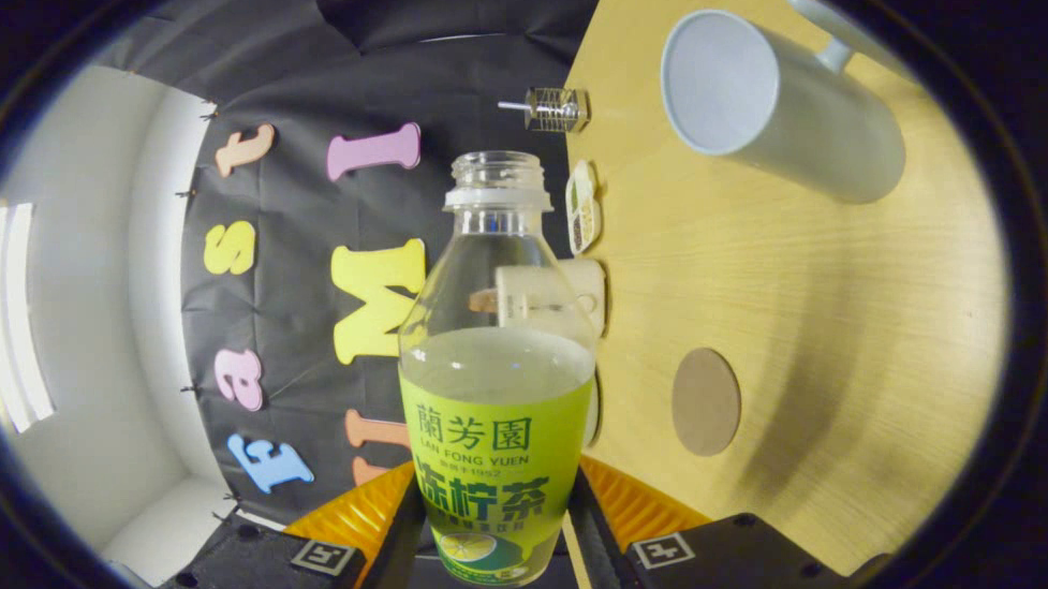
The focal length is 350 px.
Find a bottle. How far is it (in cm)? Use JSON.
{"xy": [496, 333], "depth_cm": 8.8}
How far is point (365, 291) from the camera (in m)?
0.837
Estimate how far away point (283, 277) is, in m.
0.844
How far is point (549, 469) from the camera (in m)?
0.094
